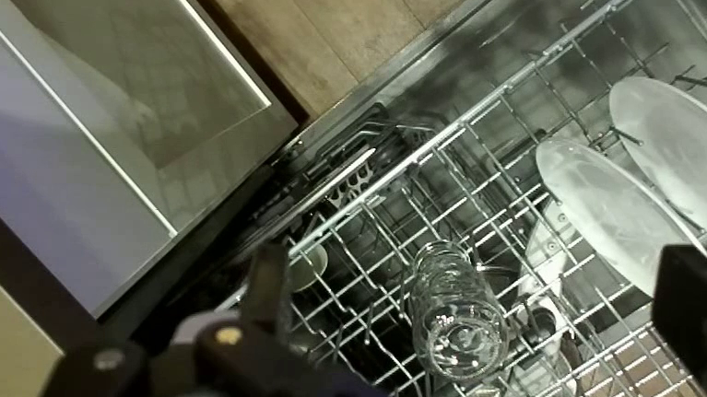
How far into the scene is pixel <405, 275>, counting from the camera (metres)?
Pixel <405, 275> sits about 0.674 metres away.

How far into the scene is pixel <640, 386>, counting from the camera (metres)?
Roughly 0.712 metres from the viewpoint.

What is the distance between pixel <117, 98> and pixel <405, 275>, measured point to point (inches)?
12.9 inches or so.

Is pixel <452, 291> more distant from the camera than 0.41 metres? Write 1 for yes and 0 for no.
1

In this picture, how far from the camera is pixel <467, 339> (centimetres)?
Roughly 53.5 centimetres from the viewpoint.

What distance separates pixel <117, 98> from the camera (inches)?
It's about 25.5 inches away.

